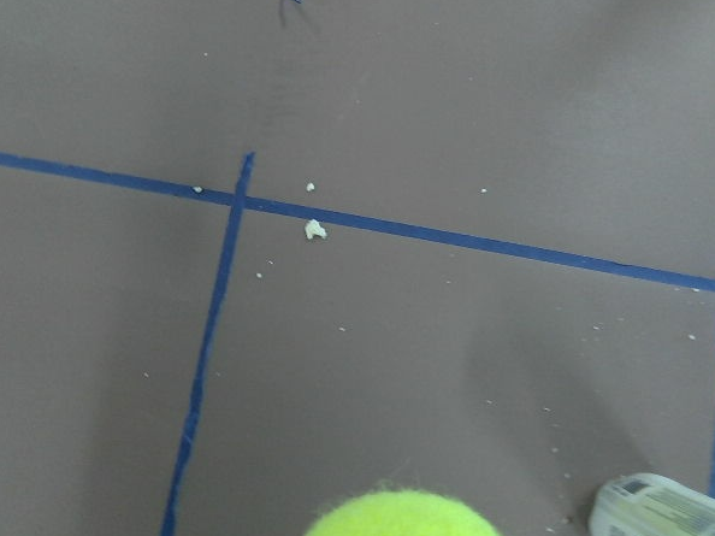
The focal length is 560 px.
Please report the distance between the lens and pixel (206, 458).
40.0 cm
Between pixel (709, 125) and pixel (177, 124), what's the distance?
41.6 cm
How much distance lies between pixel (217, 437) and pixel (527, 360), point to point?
23.7 cm
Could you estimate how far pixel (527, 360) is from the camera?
42.5 cm
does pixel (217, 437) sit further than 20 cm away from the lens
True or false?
true
